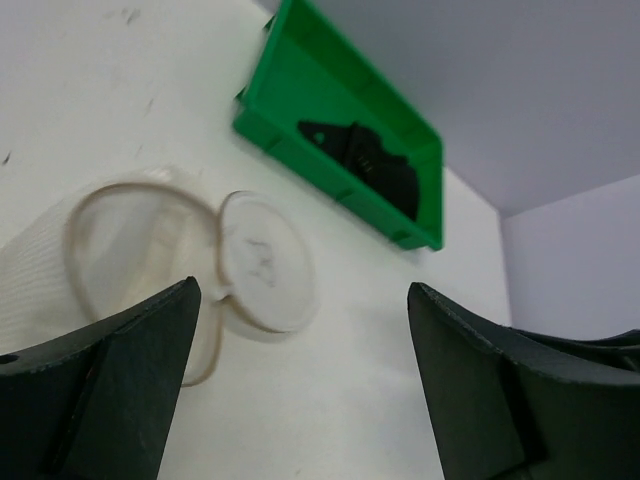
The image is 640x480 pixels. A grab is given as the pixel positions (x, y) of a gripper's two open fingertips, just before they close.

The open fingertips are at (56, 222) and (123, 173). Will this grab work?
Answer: Yes

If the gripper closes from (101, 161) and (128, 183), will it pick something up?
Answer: No

